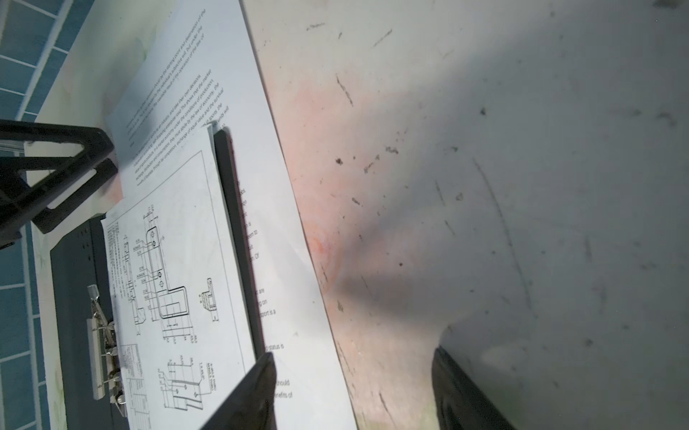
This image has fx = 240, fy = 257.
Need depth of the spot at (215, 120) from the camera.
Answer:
about 16.3 cm
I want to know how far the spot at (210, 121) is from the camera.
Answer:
about 16.6 cm
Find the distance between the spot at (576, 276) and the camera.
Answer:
about 7.5 cm
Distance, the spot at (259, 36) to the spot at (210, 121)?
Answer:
about 6.2 cm
